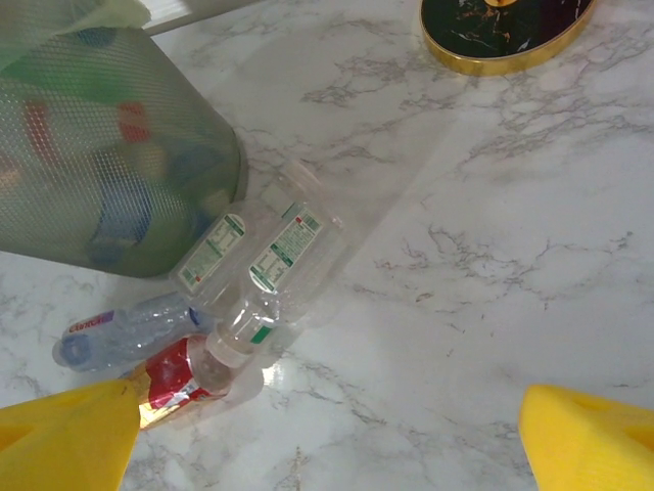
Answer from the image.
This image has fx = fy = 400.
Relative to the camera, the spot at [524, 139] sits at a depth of 34.5 centimeters.
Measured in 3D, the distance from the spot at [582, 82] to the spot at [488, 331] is 22.9 centimeters.
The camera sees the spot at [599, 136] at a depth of 32.3 centimeters.
